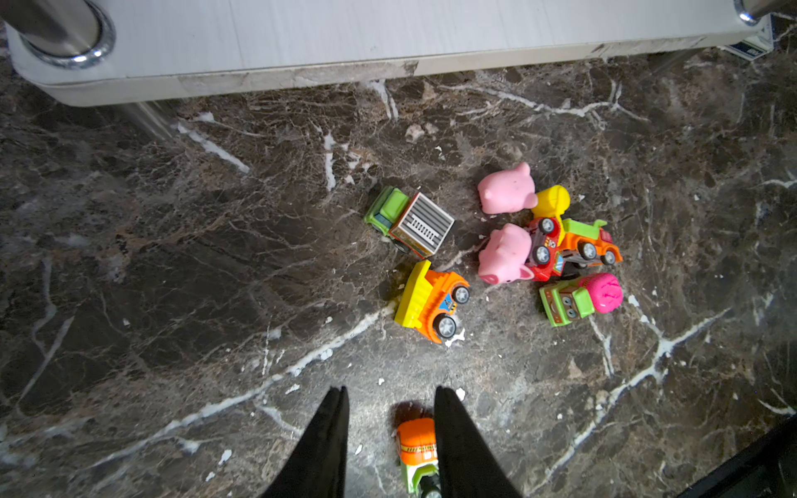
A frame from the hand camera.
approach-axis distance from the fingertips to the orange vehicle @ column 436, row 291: 0.09 meters
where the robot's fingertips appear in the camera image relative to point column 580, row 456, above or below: Above
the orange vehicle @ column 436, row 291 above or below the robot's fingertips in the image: Above
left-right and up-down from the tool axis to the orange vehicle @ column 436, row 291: Right 0.03 meters / down 0.02 meters
